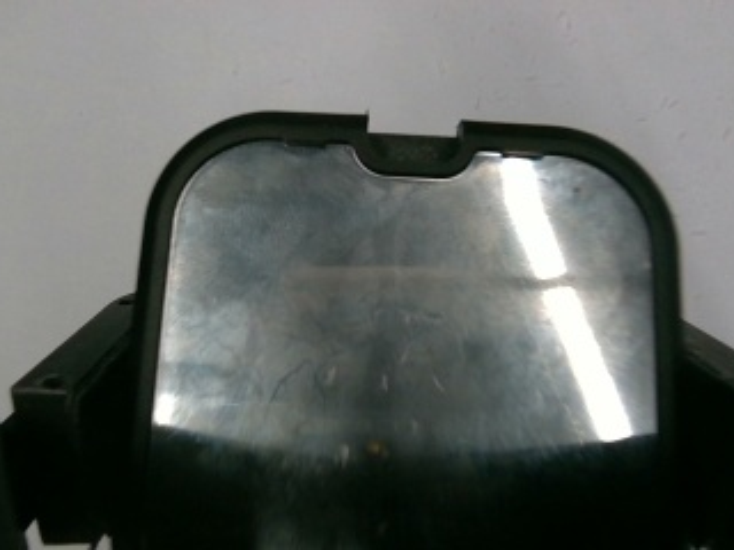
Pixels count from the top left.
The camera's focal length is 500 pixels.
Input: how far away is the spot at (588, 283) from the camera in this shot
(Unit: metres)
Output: Around 0.071m
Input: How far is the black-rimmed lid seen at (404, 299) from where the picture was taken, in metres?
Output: Around 0.068m
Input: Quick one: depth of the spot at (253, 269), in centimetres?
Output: Around 6.8cm
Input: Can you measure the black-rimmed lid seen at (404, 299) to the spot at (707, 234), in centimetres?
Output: Around 14.3cm
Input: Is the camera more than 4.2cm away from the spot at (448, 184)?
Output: Yes
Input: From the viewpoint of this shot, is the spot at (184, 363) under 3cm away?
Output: No
